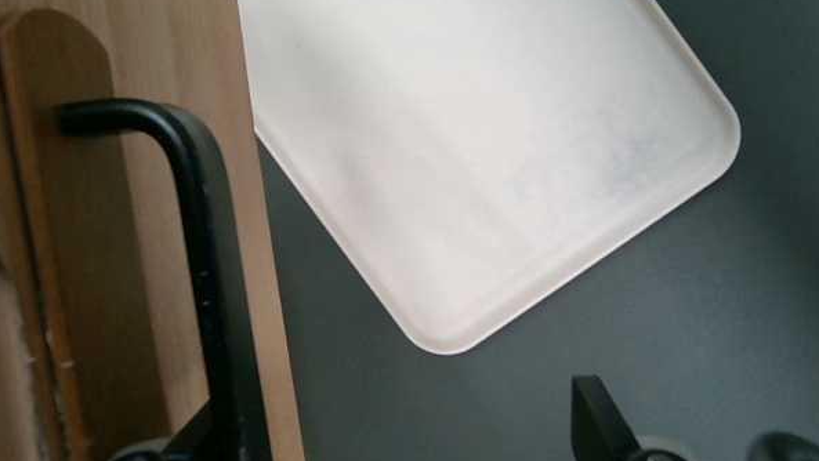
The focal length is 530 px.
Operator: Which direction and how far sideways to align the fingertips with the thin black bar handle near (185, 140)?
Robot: 1.8 in to the left
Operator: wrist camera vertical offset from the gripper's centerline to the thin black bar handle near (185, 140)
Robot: 2.8 in up
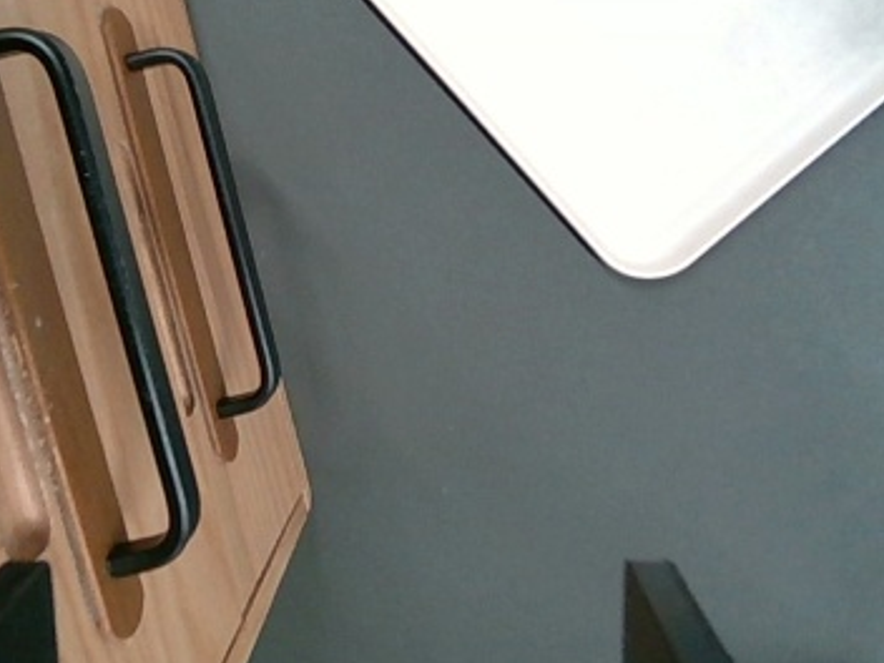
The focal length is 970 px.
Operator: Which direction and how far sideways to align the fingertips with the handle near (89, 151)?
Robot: 3.0 in to the left
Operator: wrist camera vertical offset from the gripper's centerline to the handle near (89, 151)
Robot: 2.5 in up
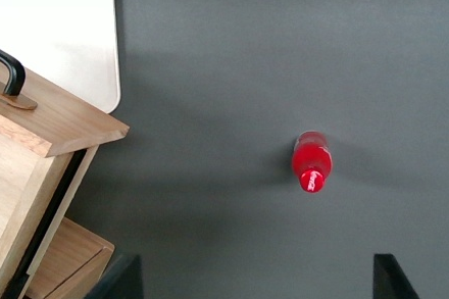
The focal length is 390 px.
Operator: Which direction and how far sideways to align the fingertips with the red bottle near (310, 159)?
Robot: 1.8 in to the right
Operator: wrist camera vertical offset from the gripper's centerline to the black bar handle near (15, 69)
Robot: 3.1 in up
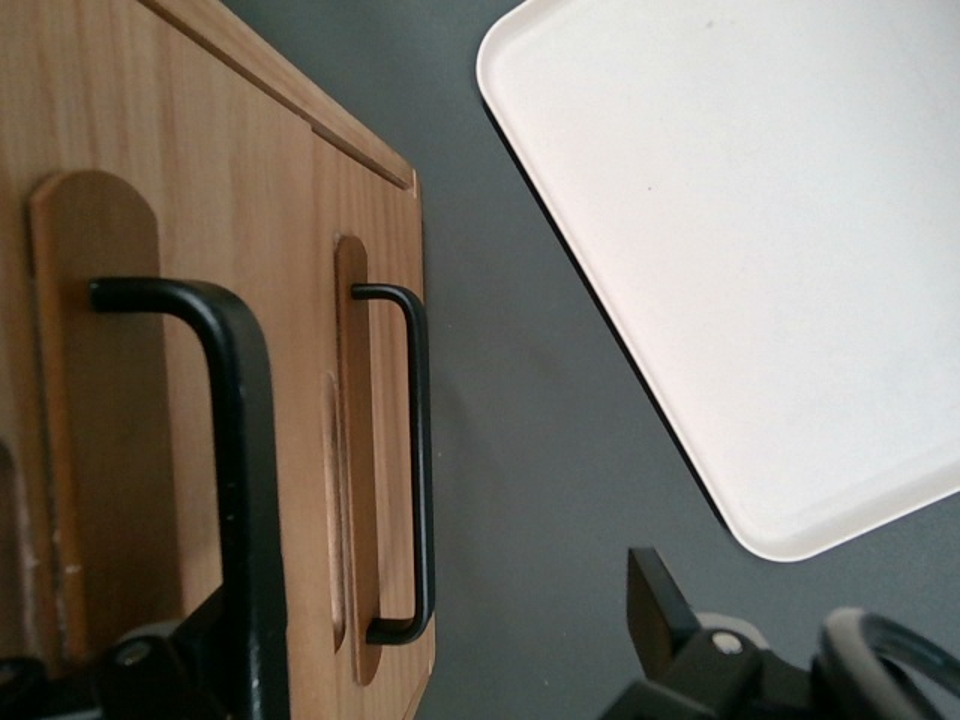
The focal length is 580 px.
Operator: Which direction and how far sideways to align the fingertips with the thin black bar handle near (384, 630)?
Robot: 1.5 in to the left
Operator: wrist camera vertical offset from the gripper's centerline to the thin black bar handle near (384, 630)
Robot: 3.5 in down
